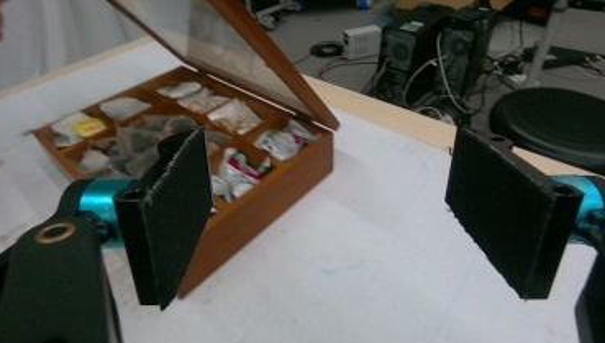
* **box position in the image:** (x=256, y=204)
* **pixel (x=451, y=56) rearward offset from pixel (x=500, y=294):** 132.5 centimeters
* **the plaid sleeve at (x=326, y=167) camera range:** No plaid sleeve visible
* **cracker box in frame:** False
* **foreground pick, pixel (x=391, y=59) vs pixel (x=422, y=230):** Pixel (x=422, y=230)
